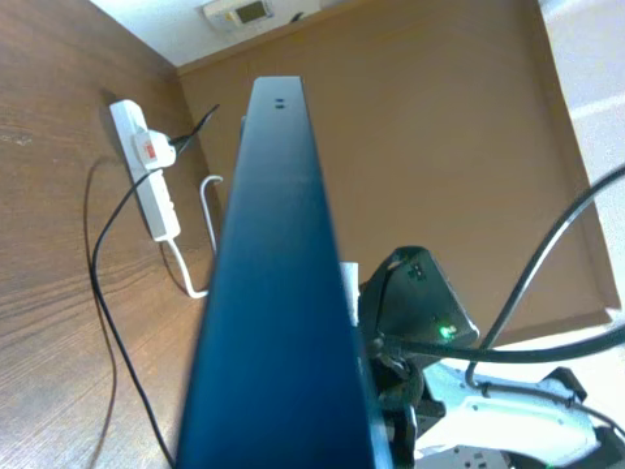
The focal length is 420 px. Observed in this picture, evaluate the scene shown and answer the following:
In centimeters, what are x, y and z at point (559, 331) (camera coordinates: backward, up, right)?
(-100.2, -22.2, 56.3)

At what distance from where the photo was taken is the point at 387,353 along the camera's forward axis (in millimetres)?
266

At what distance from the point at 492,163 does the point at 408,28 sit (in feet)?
1.183

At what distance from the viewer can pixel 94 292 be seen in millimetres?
419

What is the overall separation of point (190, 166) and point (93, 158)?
1.253 feet

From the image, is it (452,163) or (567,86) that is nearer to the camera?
(452,163)

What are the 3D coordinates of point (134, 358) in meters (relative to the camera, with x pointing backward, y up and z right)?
(-0.456, -0.138, -0.198)

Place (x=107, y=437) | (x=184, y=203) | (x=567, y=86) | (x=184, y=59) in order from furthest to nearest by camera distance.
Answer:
1. (x=567, y=86)
2. (x=184, y=59)
3. (x=184, y=203)
4. (x=107, y=437)

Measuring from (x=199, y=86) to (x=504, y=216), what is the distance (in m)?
0.776

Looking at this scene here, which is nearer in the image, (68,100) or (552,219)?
(68,100)

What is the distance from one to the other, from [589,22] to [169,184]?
2.221m

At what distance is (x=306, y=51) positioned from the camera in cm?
98.5

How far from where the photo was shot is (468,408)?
0.337m

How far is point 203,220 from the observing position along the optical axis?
85.0 centimetres

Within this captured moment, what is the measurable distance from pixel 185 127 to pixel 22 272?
653mm

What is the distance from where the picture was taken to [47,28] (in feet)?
1.559

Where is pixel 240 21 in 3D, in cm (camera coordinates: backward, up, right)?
(-84.9, 43.4, -14.9)

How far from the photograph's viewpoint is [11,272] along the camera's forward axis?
31.7cm

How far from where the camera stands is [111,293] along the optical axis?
17.61 inches

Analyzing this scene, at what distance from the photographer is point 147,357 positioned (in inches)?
18.94

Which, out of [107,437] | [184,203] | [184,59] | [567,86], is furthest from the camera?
[567,86]

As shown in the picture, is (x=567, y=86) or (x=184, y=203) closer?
(x=184, y=203)

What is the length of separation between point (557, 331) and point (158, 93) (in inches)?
39.91
